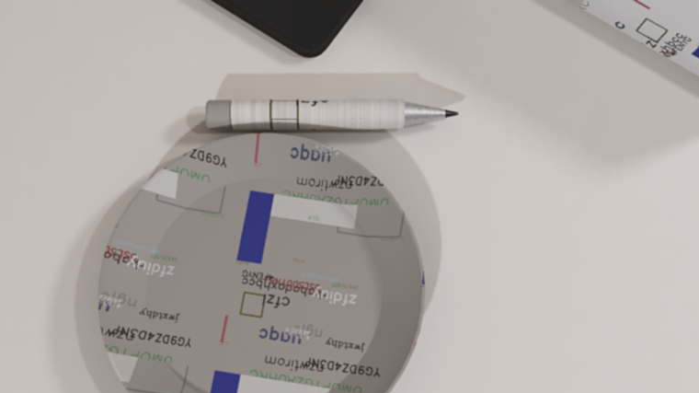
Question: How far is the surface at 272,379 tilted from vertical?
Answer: 90 deg

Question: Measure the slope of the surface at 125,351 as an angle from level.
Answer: 37 deg

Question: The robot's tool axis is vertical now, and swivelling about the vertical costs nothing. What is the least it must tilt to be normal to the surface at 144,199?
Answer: 40 deg

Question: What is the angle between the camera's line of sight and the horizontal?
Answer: 72 deg

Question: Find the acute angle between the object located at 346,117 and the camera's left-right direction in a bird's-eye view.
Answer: 1 deg

